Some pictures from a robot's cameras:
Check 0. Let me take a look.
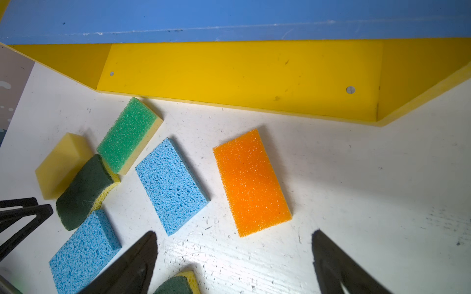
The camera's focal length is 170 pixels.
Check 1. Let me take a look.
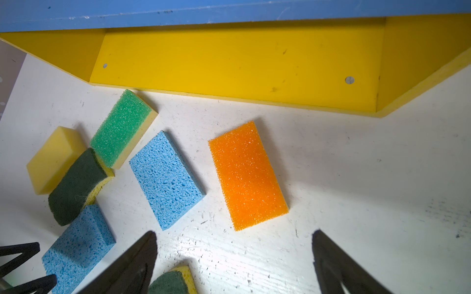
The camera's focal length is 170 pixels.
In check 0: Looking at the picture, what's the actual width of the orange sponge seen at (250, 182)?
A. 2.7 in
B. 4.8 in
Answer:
A. 2.7 in
